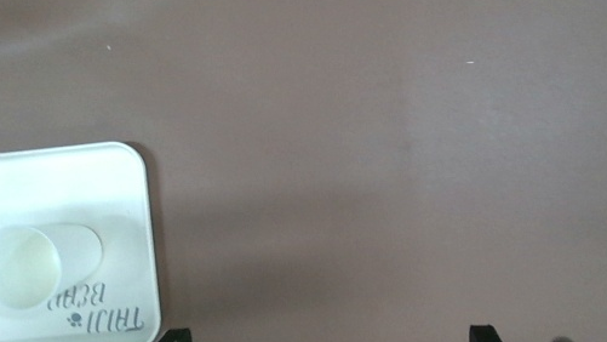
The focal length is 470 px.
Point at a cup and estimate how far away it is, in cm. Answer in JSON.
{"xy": [28, 263], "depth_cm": 44.3}
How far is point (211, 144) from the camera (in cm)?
49.0
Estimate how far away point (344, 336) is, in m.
0.485
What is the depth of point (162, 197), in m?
0.493
